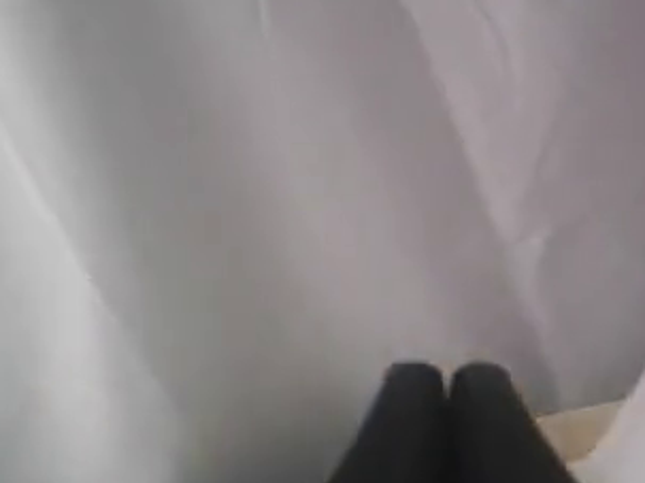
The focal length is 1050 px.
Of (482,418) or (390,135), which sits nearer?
(482,418)

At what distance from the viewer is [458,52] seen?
1.849 feet

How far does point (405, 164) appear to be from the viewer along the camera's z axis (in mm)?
605

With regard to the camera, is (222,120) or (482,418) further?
(222,120)

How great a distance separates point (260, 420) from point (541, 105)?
0.29 metres

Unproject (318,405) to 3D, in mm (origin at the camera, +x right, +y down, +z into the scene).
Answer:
(-2, 108, 706)

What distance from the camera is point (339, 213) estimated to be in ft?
2.05

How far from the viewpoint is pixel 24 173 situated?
2.078ft

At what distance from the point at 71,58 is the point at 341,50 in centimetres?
15.0

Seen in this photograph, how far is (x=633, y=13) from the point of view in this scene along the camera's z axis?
541 millimetres

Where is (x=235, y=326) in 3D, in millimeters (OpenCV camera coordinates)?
(-54, 53, 677)

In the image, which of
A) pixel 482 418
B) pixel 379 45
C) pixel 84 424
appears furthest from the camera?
pixel 84 424

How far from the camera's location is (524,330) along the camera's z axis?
2.181ft

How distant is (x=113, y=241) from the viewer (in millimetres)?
652

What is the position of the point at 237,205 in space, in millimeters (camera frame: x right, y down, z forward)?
(-50, -22, 629)

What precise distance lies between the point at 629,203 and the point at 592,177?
0.03 meters

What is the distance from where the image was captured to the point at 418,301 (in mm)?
655

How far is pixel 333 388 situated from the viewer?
0.70 m

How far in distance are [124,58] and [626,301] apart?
1.097ft

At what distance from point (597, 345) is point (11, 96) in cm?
38.5

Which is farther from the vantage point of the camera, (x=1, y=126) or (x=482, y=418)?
(x=1, y=126)

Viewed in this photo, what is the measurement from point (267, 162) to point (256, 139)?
1.6 cm

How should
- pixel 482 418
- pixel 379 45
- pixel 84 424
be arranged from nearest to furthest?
pixel 482 418, pixel 379 45, pixel 84 424
